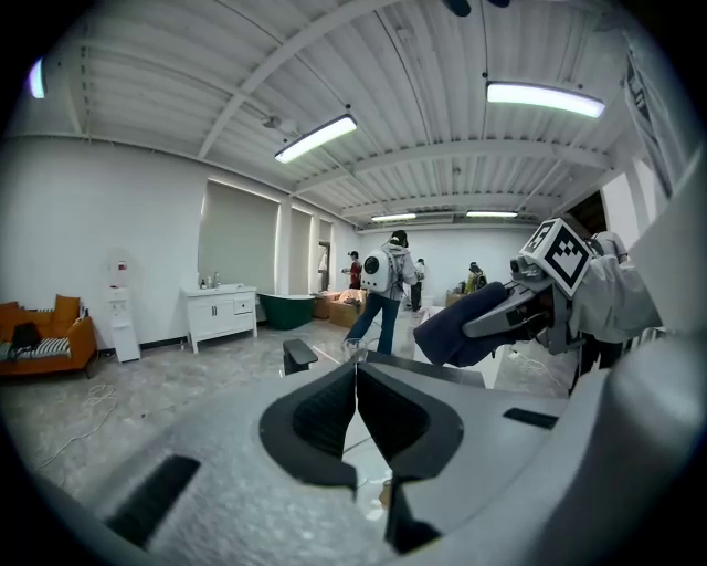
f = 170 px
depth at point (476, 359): 18.3 cm
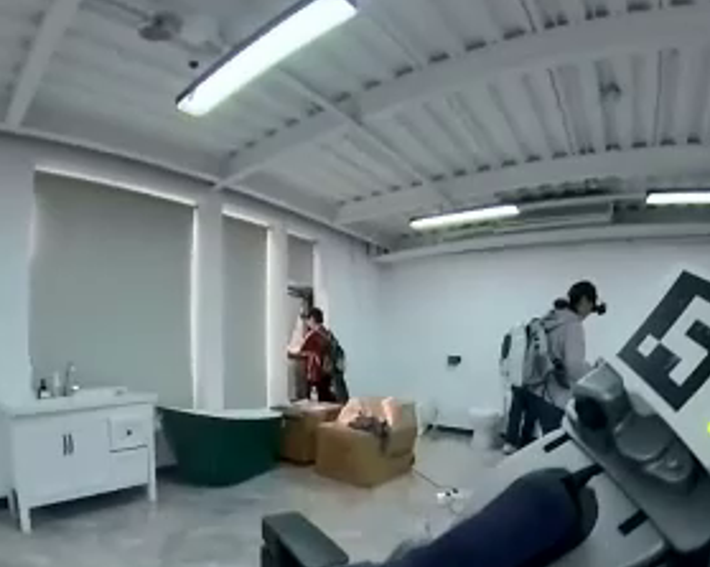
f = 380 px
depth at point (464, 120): 311.1 cm
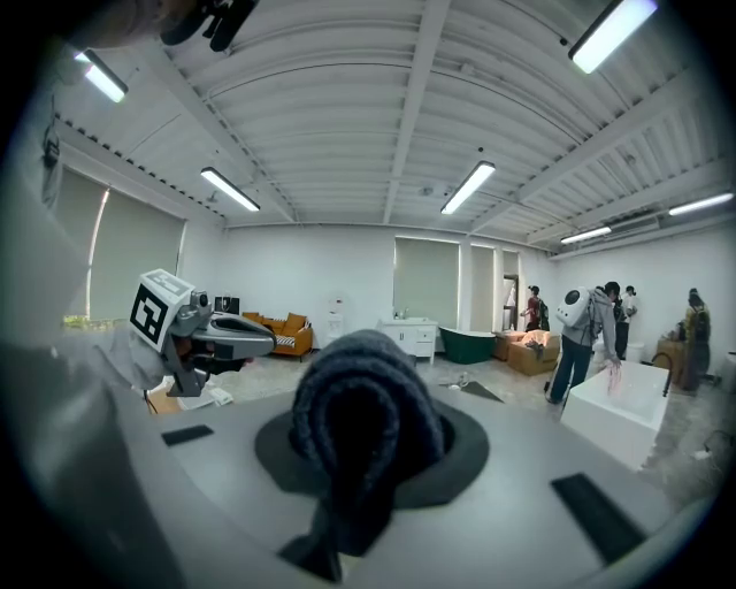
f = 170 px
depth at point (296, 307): 327.6 cm
